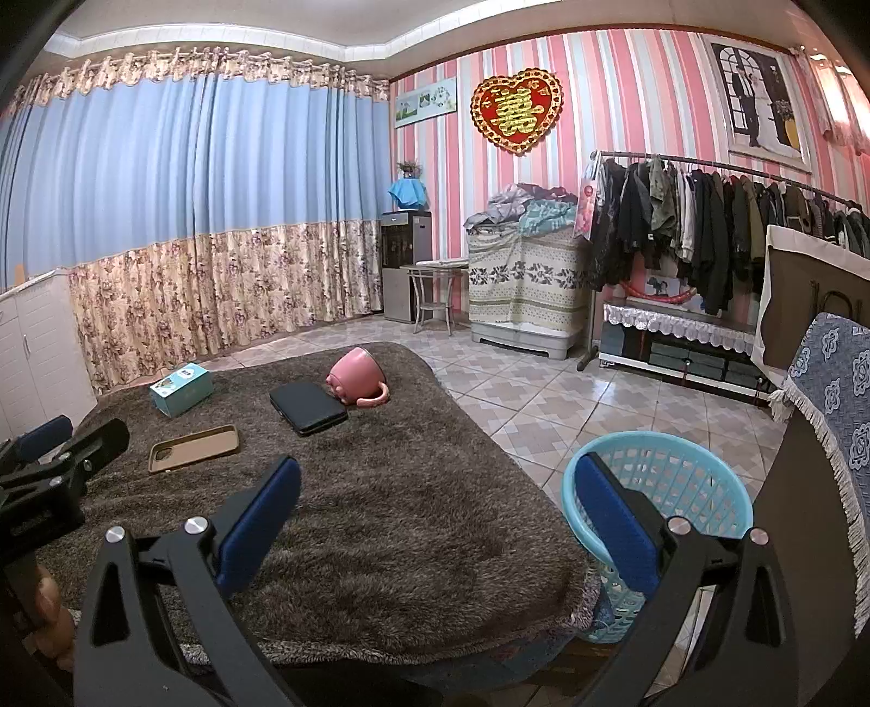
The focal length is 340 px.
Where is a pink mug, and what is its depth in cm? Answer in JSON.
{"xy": [354, 379], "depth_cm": 49.1}
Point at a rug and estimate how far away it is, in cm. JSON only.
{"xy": [418, 548], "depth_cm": 25.6}
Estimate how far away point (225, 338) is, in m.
2.230
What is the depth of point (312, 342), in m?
2.505
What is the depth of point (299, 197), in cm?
240.2
